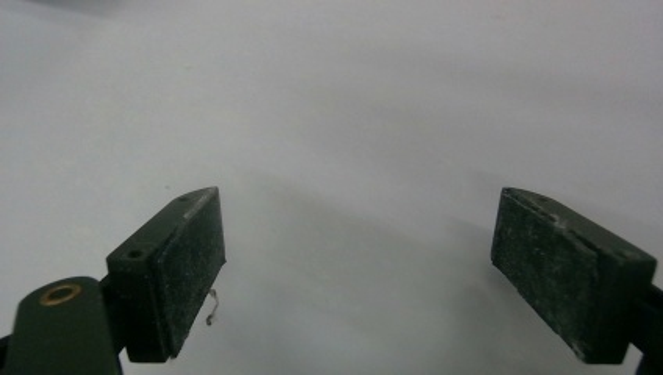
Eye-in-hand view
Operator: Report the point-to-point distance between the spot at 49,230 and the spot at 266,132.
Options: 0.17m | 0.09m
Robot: 0.09m
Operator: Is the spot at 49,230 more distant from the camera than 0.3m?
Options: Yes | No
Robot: No
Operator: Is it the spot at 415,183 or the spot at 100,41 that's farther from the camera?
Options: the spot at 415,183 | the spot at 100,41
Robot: the spot at 100,41
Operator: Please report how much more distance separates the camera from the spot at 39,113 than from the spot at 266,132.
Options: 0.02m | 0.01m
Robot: 0.02m
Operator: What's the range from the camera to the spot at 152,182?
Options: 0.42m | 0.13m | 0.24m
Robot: 0.13m
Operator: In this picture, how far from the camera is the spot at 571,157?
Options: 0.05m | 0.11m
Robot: 0.11m
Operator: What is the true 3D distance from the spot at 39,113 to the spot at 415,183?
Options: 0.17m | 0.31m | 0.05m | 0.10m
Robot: 0.17m
